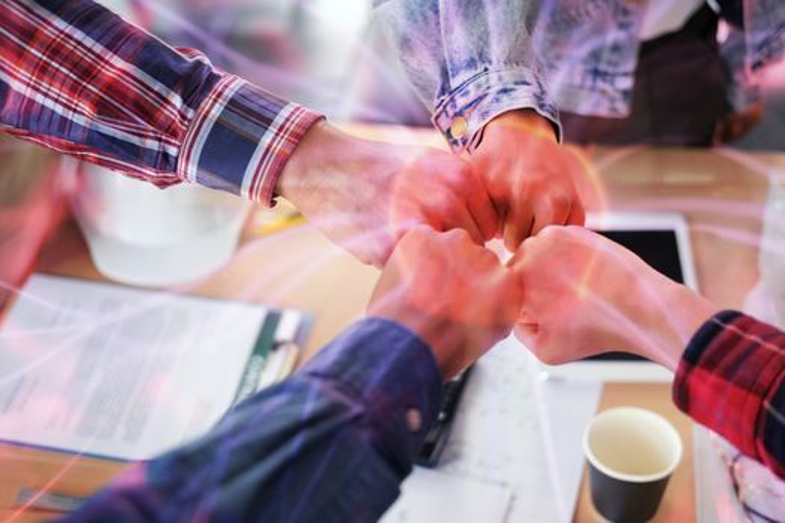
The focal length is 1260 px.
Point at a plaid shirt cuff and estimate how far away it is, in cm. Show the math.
Position in the image: (242, 139)
Endpoints: (181, 178), (298, 105)
Apparent size = √((298 − 181)² + (178 − 105)²) = 138 px
Physical size ≈ 10.8 cm
Depth = focal length × physical size / apparent size = 1260 × 10.8 / 138 = 98.6 cm
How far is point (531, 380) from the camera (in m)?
1.09
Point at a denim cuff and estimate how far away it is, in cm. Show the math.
Position in the image: (491, 105)
Endpoints: (434, 123), (545, 88)
Apparent size = √((545 − 434)² + (123 − 88)²) = 116 px
Physical size ≈ 9.8 cm
Depth = focal length × physical size / apparent size = 1260 × 9.8 / 116 = 106.4 cm
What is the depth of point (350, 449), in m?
0.78
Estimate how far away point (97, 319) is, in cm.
115.3
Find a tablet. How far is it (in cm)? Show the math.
Position in the image: (657, 254)
Endpoints: (607, 380), (661, 212)
Apparent size = √((661 − 607)² + (380 − 212)²) = 176 px
Physical size ≈ 16.1 cm
Depth = focal length × physical size / apparent size = 1260 × 16.1 / 176 = 115.3 cm
